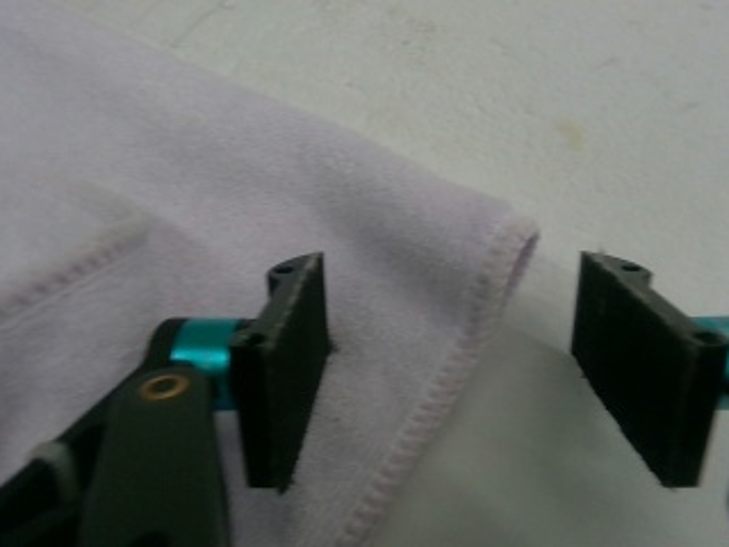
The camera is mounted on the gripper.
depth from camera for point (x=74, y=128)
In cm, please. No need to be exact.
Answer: Measured from the camera, point (x=74, y=128) is 14 cm away.
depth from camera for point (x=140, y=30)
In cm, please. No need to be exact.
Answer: Measured from the camera, point (x=140, y=30) is 17 cm away.
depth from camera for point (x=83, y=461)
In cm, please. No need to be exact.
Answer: Measured from the camera, point (x=83, y=461) is 7 cm away.
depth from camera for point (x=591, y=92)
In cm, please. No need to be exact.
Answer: Measured from the camera, point (x=591, y=92) is 14 cm away.
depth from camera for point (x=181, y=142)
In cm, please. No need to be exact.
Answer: Measured from the camera, point (x=181, y=142) is 12 cm away.
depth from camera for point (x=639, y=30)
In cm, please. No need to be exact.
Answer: Measured from the camera, point (x=639, y=30) is 15 cm away.
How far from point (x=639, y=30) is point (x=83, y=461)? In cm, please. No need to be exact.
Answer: The distance from point (x=83, y=461) to point (x=639, y=30) is 18 cm.
